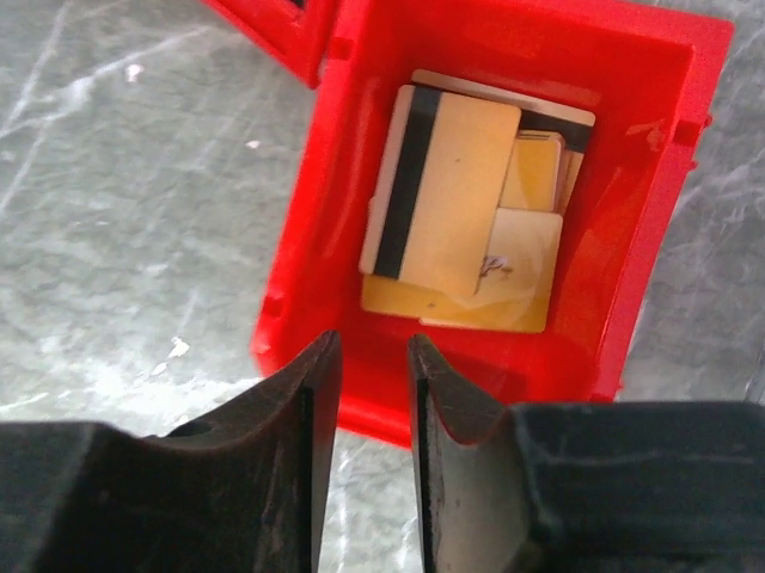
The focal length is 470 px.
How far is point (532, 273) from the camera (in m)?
0.212
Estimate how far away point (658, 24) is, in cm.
13.9
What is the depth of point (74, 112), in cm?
25.0
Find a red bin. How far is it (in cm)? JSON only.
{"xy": [641, 66], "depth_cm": 15.5}
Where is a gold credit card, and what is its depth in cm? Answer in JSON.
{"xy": [434, 208], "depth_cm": 20.9}
